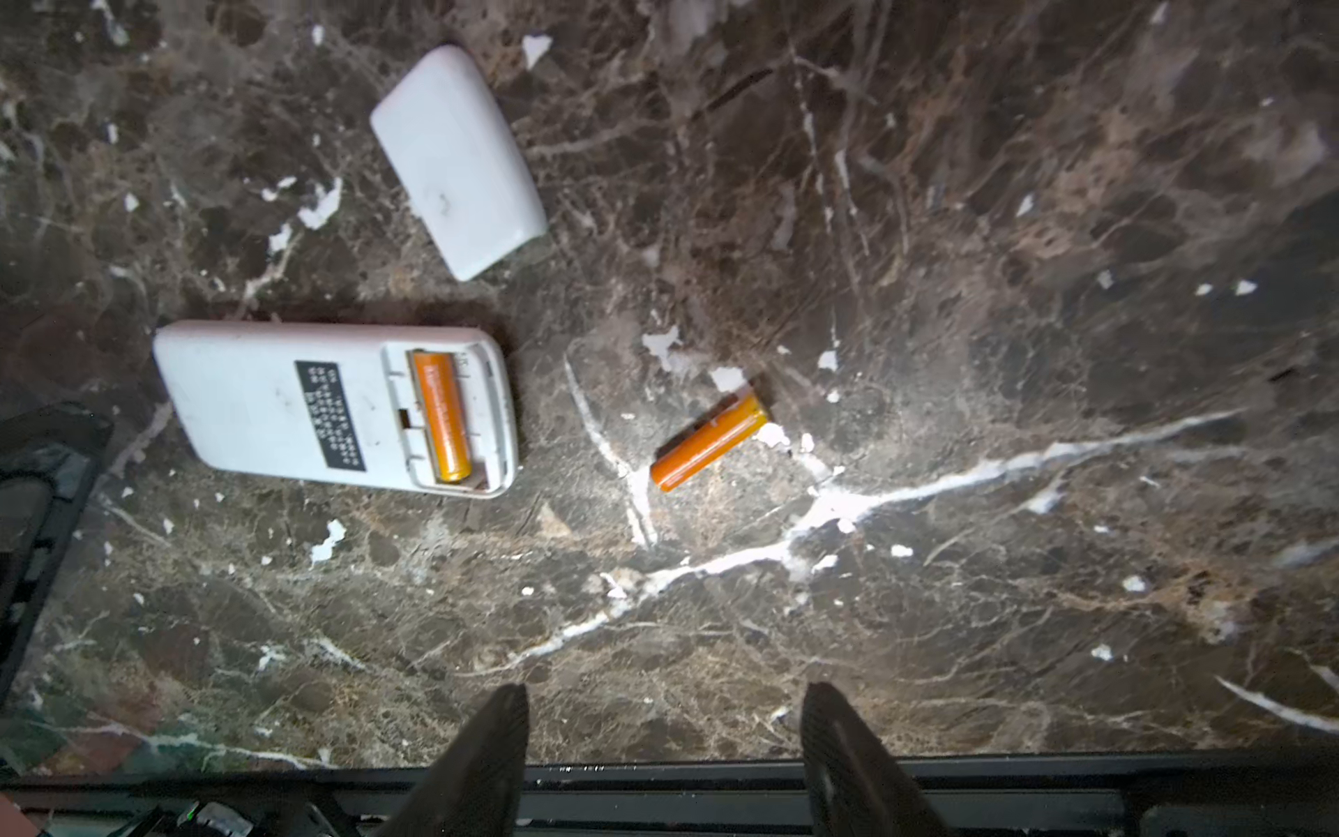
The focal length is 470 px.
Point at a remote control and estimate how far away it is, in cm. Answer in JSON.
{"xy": [290, 405], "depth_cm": 16.1}
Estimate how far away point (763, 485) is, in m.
0.157
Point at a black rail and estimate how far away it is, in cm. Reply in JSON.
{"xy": [724, 790], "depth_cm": 21.8}
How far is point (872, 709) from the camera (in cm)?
18.3
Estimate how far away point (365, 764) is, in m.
0.277
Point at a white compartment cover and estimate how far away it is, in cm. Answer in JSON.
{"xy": [457, 159], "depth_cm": 13.2}
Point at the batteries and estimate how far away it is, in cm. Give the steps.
Pixel: (441, 417)
Opposite edges: (430, 353), (459, 482)
Apparent span = sqrt((459 - 430)**2 + (482 - 353)**2) = 132 px
True span ~ 4.3 cm
Depth = focal length * true span / apparent span = 470 * 4.3 / 132 = 15.3 cm
